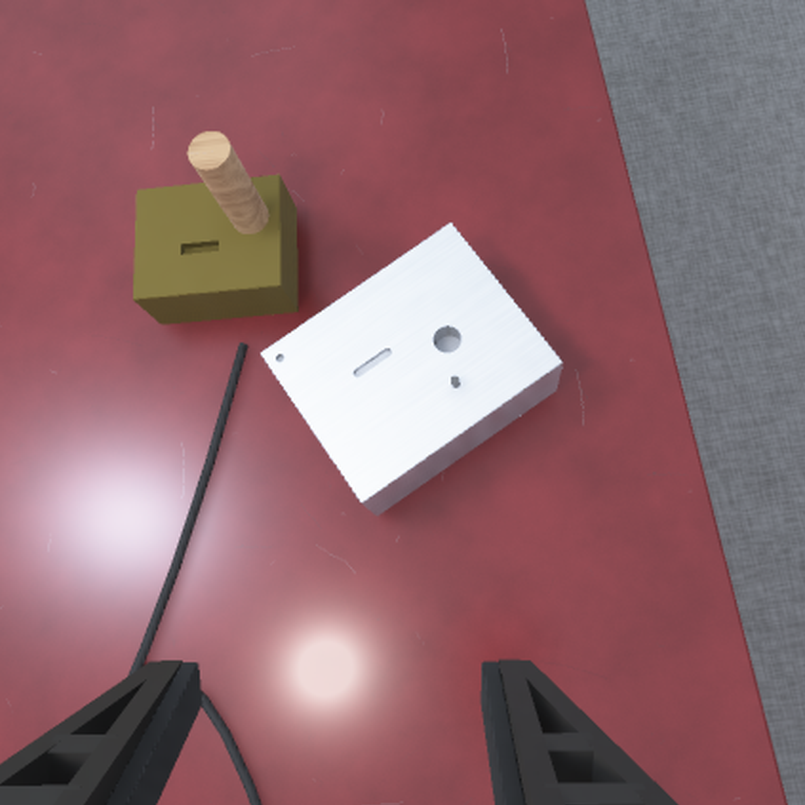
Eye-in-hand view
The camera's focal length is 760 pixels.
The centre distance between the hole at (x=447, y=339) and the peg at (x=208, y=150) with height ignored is 15 centimeters.
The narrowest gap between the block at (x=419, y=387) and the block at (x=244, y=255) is 3 centimeters.
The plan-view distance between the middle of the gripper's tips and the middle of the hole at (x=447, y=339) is 16 centimeters.
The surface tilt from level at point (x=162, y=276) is 0°.
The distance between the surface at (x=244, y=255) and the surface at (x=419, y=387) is 14 centimeters.
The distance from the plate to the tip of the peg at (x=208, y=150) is 7 centimeters.
